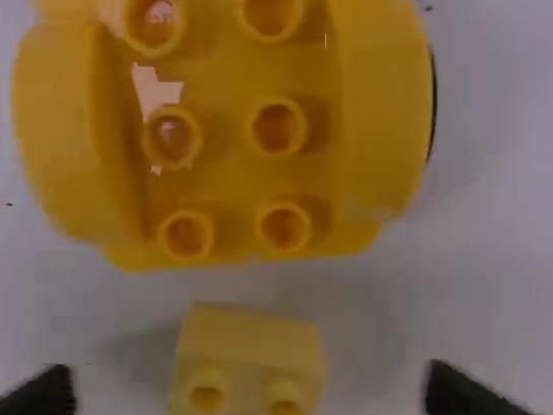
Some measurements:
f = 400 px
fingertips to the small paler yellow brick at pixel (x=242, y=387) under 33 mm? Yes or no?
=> yes
